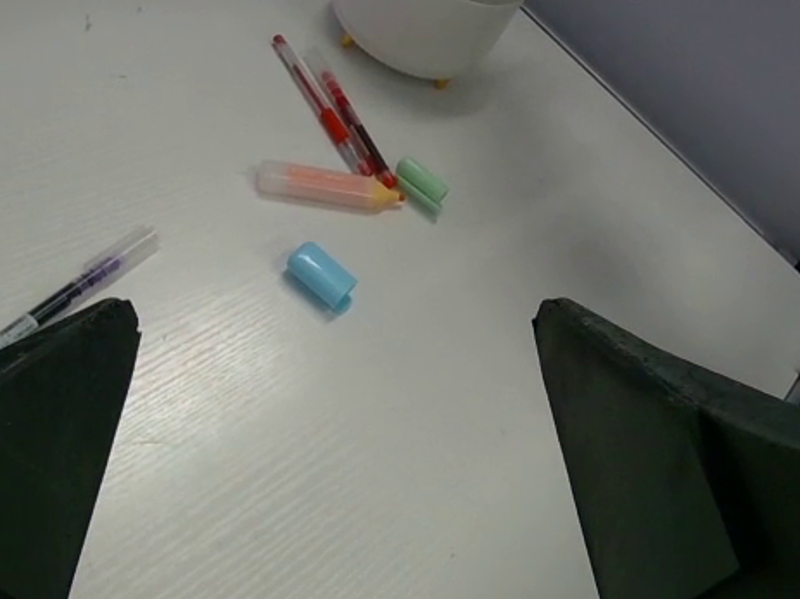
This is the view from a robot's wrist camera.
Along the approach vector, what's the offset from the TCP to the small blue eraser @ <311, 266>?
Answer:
156mm.
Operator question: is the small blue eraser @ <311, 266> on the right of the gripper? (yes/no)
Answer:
No.
